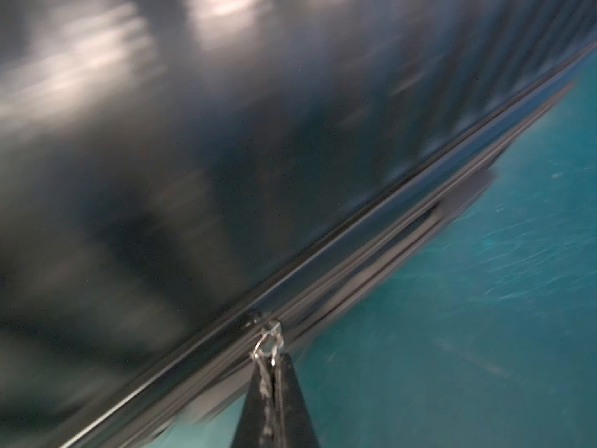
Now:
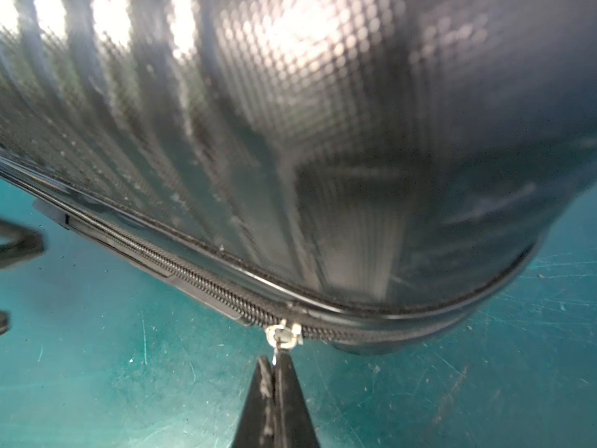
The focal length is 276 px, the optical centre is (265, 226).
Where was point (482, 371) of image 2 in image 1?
[319, 343]
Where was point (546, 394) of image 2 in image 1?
[362, 354]
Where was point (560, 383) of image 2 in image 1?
[372, 343]
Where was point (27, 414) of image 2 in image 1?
out of view
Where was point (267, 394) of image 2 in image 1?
on the gripper
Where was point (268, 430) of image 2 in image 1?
on the gripper
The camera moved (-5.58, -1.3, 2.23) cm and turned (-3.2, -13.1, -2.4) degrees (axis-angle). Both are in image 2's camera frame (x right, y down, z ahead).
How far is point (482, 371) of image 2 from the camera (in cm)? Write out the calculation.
Match in image 1: (319, 343)
Lens distortion: small, but non-square pixels can throw off triangulation
Depth by eye ≈ 17.8 cm
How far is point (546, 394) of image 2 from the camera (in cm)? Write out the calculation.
Match in image 1: (362, 354)
Lens distortion: small, but non-square pixels can throw off triangulation
Depth by eye ≈ 16.6 cm
